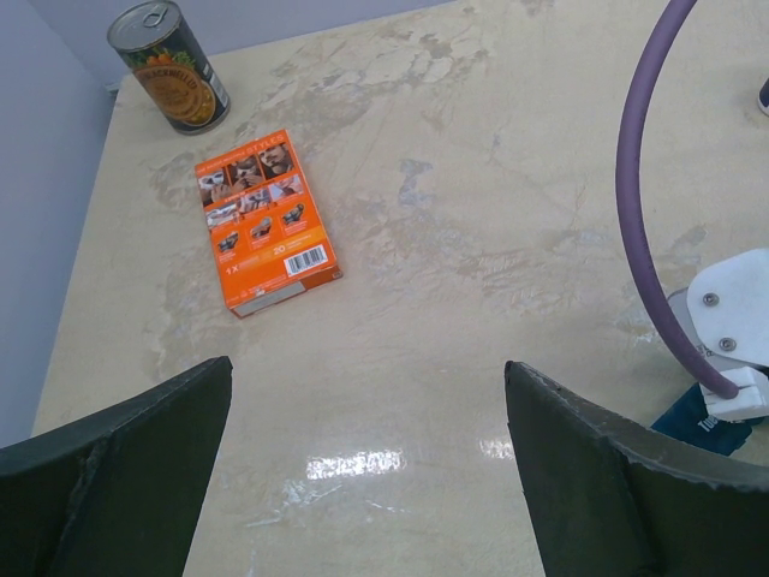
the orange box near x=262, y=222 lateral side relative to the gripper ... Left.
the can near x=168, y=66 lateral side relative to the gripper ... Left.
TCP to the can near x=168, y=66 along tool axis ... 386 mm.
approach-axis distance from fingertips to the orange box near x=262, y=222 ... 245 mm.
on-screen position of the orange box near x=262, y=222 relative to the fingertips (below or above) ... Above.
